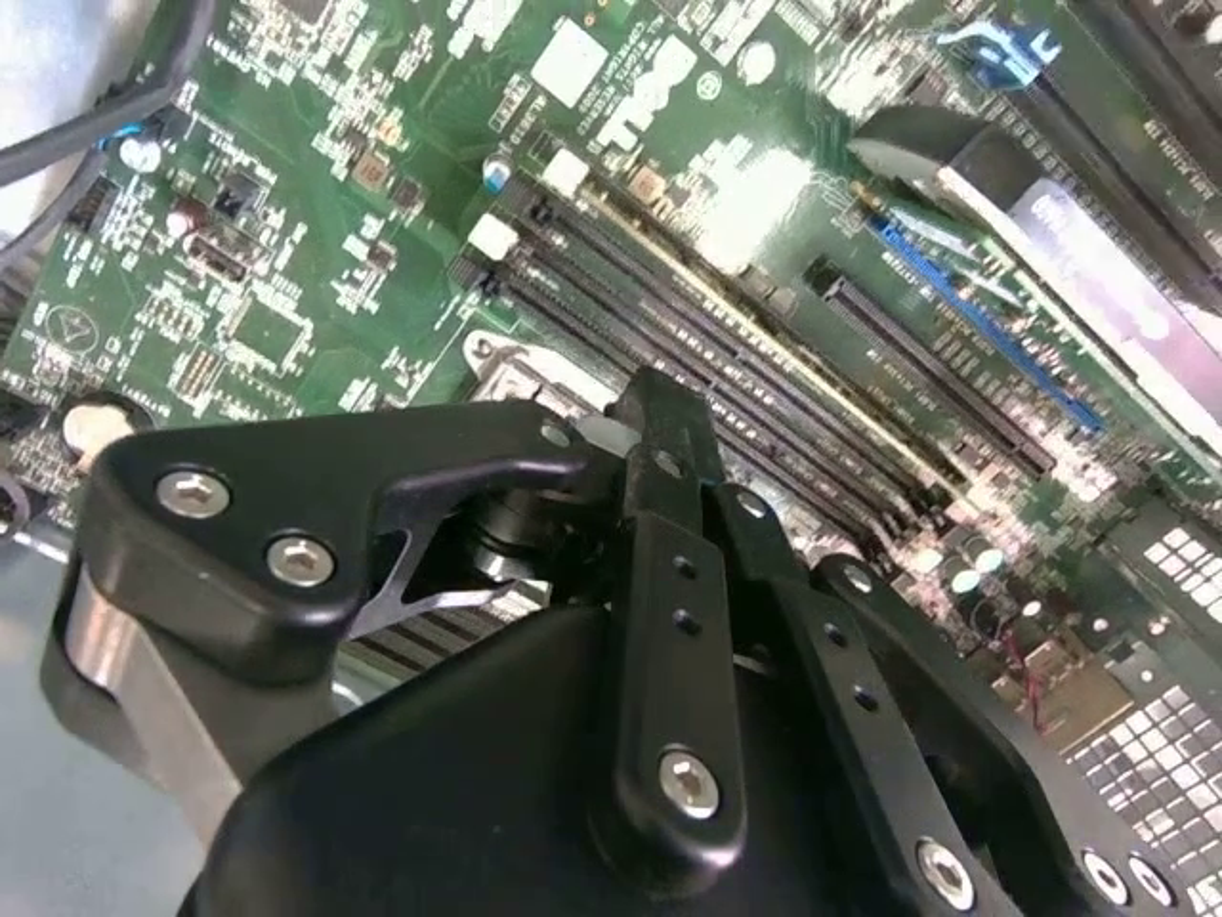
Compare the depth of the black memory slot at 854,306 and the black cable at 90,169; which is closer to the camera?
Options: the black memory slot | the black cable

the black cable

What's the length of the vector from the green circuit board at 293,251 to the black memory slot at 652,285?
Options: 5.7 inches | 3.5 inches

3.5 inches

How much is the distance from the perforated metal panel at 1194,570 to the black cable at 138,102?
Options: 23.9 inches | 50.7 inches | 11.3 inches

11.3 inches

